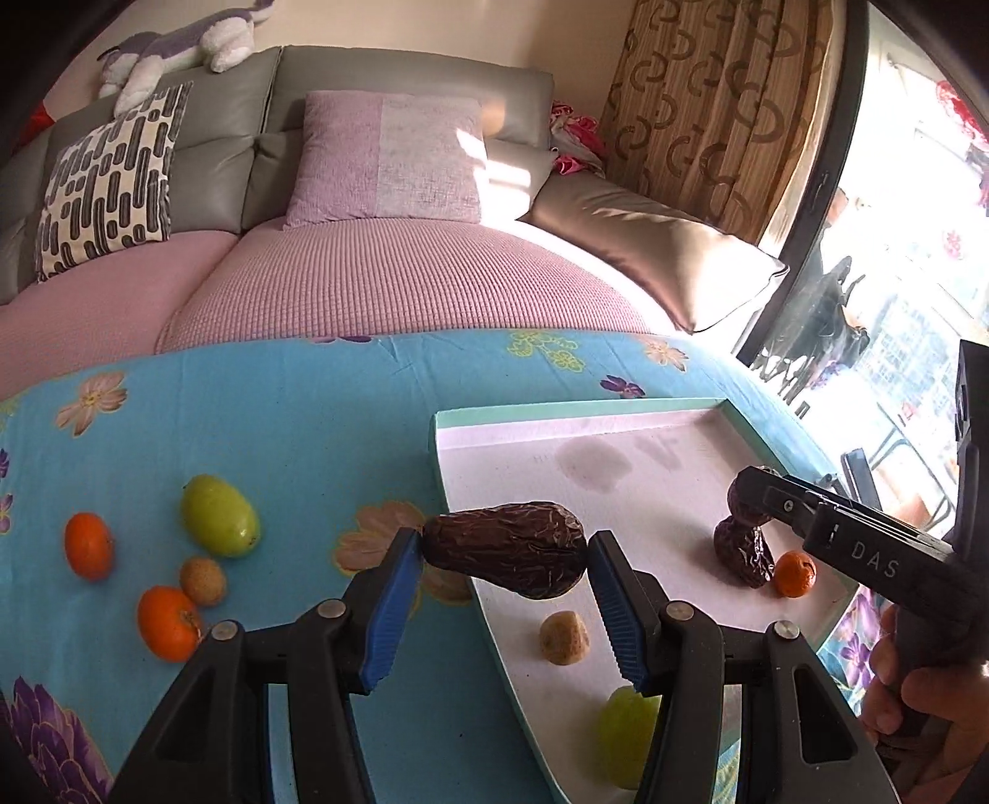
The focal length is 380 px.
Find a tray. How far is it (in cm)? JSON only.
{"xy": [619, 412], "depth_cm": 28.5}
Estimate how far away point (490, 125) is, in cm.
74.4
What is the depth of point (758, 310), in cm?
61.6
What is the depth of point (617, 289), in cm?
55.7
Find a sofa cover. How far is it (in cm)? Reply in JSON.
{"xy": [396, 285], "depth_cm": 40.0}
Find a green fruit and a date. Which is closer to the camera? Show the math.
Green fruit: pixel (218, 523), depth ≈ 14.3 cm
Date: pixel (505, 548), depth ≈ 11.4 cm
Comparison: 11.4 < 14.3
Closer: date
